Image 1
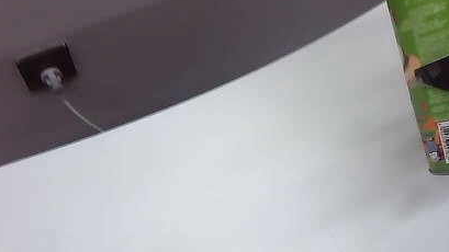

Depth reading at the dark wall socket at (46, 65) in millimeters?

876

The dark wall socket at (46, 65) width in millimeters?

89

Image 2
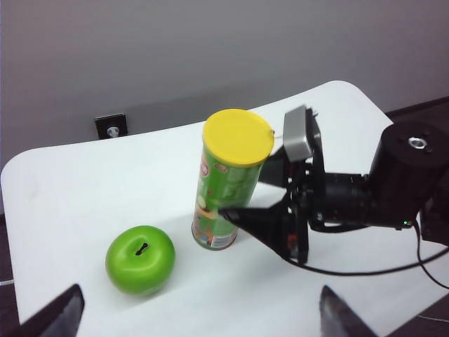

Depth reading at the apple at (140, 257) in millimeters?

367

